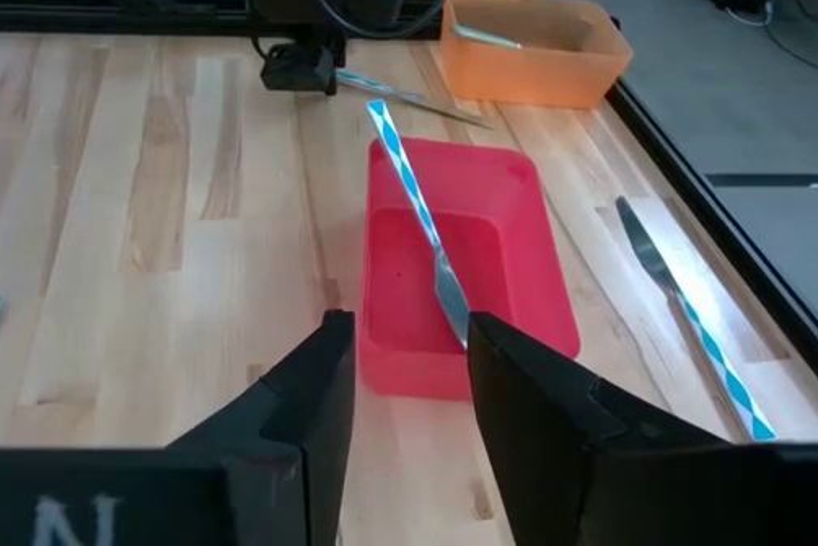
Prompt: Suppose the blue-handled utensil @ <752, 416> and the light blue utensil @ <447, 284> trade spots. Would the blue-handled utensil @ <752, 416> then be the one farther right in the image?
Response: no

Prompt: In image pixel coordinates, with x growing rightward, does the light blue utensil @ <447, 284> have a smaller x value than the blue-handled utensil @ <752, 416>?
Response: yes

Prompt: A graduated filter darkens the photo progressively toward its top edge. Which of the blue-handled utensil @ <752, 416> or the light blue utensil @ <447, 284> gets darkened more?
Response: the light blue utensil

